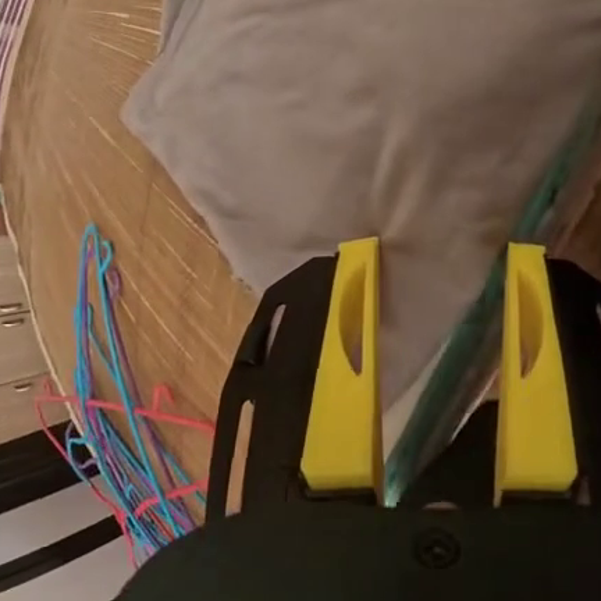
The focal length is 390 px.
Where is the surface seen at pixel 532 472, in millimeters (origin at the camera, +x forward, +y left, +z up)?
(57, -38, -32)

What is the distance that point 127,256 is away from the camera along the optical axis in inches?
16.33

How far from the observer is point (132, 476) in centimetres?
51.5

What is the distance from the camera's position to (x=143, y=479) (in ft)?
1.631

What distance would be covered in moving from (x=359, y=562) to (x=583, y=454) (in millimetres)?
44

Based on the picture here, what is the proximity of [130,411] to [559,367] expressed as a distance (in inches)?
16.99

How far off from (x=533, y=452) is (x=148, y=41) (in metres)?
0.459

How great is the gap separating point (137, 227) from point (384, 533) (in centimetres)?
38.9

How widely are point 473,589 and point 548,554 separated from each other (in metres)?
0.012

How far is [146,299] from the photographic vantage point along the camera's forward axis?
1.289 ft

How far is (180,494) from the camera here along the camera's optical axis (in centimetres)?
42.1

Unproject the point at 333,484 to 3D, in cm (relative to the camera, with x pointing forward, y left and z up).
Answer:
(6.9, -0.4, -3.3)

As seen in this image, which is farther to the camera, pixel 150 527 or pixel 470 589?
pixel 150 527

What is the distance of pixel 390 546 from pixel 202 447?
361mm

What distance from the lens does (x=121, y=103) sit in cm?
40.0

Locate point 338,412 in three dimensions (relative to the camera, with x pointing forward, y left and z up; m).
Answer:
(0.077, -0.007, -0.022)

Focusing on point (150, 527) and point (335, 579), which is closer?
point (335, 579)

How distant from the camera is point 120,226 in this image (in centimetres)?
42.0

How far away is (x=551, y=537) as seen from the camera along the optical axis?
4.3 centimetres

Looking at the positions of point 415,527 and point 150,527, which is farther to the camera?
point 150,527

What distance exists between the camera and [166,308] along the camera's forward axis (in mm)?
363
